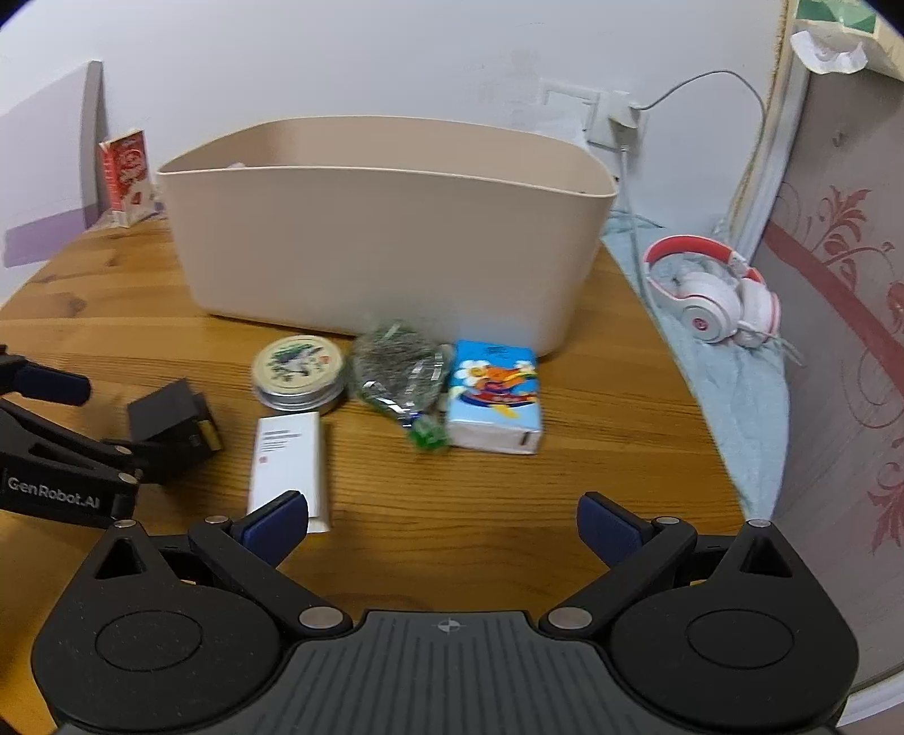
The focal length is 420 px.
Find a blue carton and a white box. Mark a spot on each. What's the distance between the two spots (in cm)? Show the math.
Blue carton: pixel (494, 389), depth ≈ 22.4 cm
White box: pixel (287, 442), depth ≈ 19.5 cm
Offset across the image ≈ 10.6 cm
Depth offset = 22.4 − 19.5 = 2.9 cm
Straight-line distance = √(offset across the image² + depth offset²) = √(10.6² + 2.9²) = 11.0 cm
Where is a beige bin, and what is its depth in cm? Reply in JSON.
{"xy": [463, 230], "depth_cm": 20.0}
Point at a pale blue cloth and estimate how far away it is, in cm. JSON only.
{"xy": [739, 386], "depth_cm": 43.6}
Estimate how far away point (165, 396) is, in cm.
18.1
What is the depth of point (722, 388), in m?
0.443
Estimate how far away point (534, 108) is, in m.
0.522
